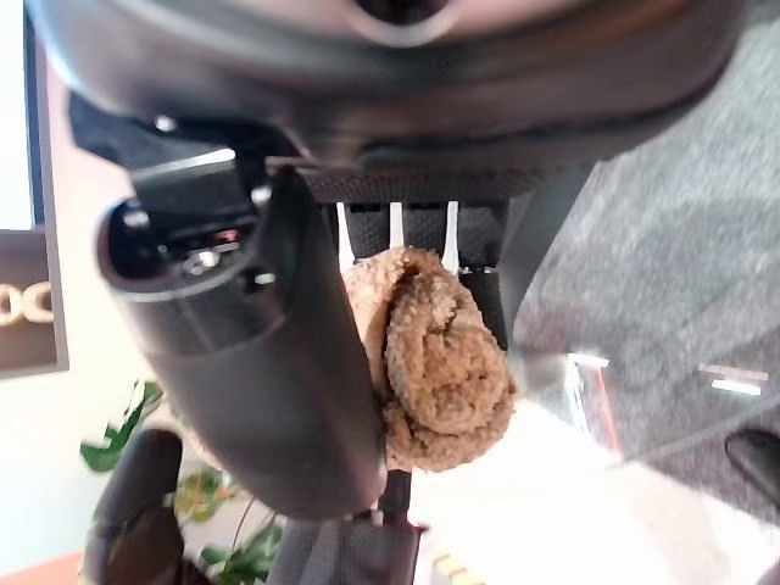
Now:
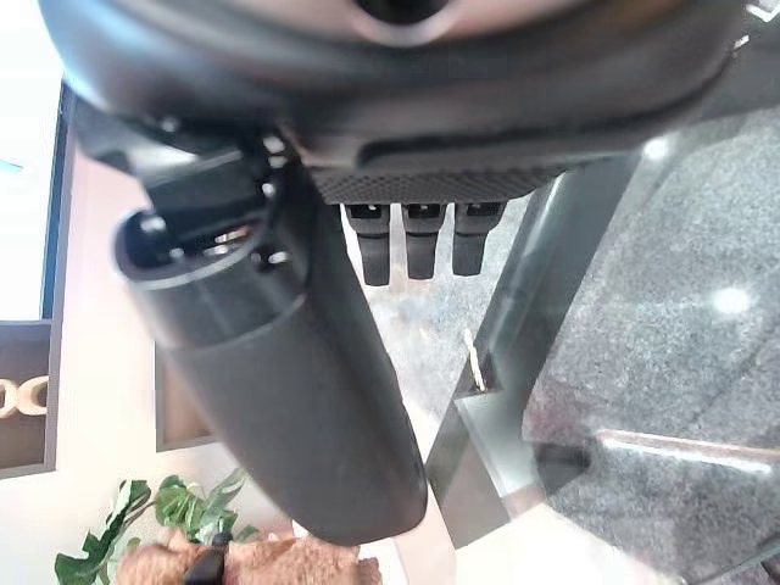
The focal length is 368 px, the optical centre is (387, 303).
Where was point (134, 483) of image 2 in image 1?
[146, 384]
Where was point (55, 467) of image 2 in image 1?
[68, 368]
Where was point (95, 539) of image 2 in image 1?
[116, 428]
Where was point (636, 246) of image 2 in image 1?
hidden
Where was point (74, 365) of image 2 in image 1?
[74, 272]
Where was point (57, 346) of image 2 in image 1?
[54, 253]
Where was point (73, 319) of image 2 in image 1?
[66, 226]
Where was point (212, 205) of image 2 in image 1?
on the gripper
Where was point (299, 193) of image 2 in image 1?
on the gripper
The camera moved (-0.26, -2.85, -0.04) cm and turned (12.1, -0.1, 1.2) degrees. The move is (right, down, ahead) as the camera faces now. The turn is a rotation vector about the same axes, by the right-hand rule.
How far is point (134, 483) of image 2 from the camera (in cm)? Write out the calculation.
Same point in image 1: (146, 384)
Lens distortion: small
With the camera's turn undone = (146, 384) rotated by (-12.1, 0.1, -1.2) degrees = (132, 476)
Parallax in y = 476 − 483 = -7 px, too small to triangulate
Depth by eye ≈ 108.5 cm
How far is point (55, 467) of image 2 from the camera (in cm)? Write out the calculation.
Same point in image 1: (68, 368)
Lens distortion: small
With the camera's turn undone = (68, 368) rotated by (-12.1, 0.1, -1.2) degrees = (51, 460)
Parallax in y = 460 − 467 = -7 px, too small to triangulate
Depth by eye ≈ 117.3 cm
